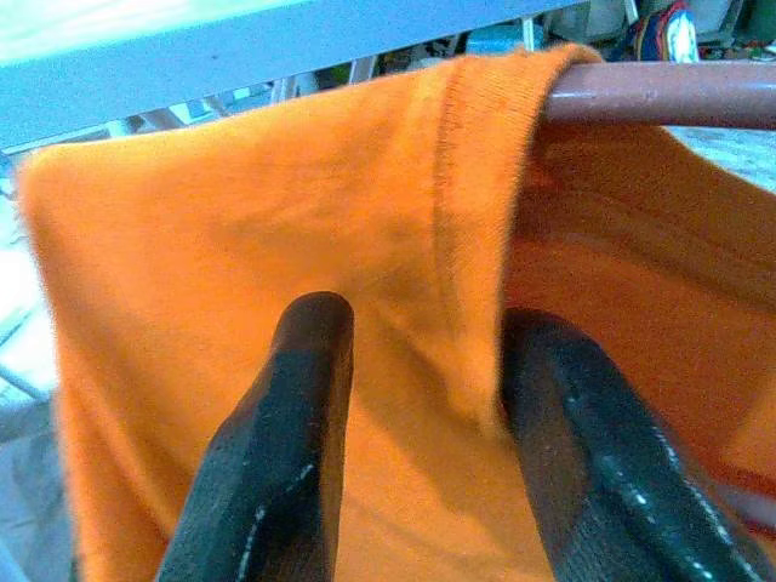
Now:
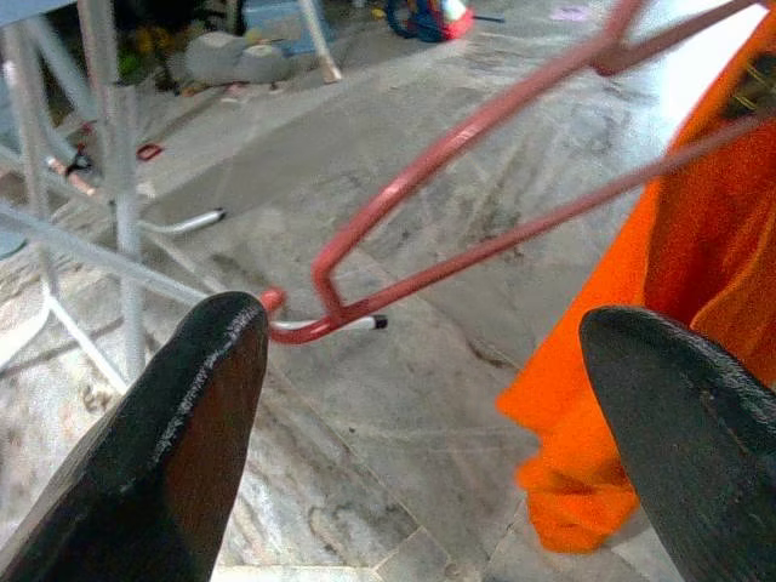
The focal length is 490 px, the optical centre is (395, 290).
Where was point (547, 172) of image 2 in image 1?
hidden
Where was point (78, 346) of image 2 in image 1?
hidden
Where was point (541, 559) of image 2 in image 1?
out of view
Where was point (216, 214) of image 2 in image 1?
hidden
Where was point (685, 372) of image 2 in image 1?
on the gripper
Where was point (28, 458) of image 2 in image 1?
hidden
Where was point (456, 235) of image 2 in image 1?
hidden
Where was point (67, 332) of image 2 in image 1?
hidden
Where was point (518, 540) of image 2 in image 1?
out of view
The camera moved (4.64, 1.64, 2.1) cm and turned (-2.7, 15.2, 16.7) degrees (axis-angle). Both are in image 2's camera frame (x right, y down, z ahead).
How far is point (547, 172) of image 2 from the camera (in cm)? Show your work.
Same point in image 1: hidden, so can't triangulate
Estimated depth ≈ 125.8 cm
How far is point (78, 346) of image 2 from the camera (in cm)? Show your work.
Same point in image 1: hidden, so can't triangulate
Estimated depth ≈ 101.2 cm
